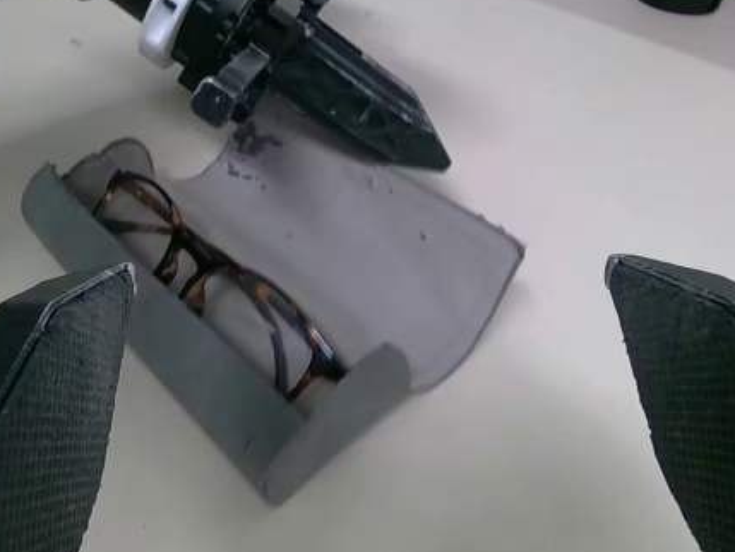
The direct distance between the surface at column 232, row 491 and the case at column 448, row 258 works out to 117 mm.
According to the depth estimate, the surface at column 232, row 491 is 189 mm from the camera.
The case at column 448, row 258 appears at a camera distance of 258 mm.
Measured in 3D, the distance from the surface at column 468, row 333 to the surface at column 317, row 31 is 127 mm.
